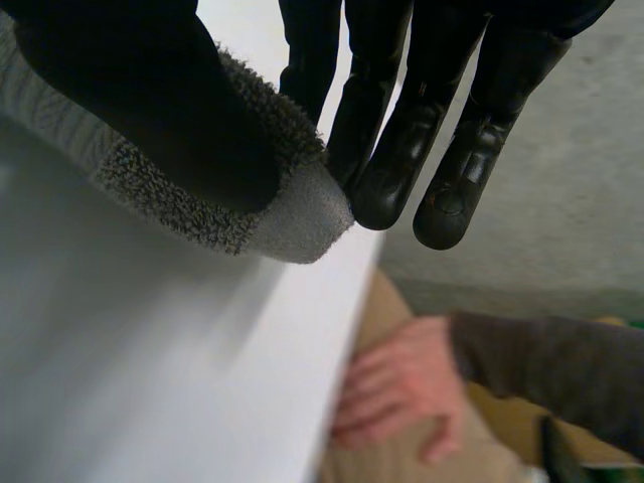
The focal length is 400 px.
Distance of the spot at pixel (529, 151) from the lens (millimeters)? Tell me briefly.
Depth: 657 mm.
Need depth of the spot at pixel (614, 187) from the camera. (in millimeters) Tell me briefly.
Maybe 669 mm.
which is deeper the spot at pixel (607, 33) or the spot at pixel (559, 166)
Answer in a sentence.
The spot at pixel (559, 166) lies farther out.
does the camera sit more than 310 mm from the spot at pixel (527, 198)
yes
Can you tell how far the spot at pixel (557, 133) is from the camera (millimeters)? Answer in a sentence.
Its depth is about 620 mm.
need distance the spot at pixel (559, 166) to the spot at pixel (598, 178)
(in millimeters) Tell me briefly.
approx 68 mm
